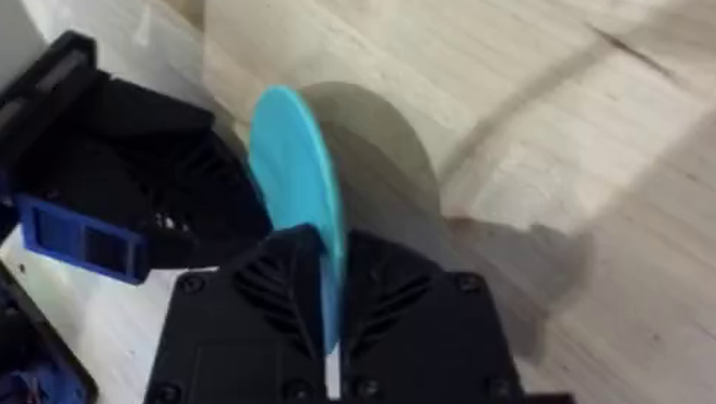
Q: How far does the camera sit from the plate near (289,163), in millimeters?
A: 217 mm.
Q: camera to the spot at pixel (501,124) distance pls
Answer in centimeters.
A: 20.6 cm.
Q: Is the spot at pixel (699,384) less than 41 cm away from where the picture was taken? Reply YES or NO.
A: YES.
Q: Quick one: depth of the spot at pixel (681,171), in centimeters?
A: 18.0 cm.
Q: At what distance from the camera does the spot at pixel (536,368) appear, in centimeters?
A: 21.8 cm.
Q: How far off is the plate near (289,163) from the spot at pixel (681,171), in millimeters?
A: 137 mm.
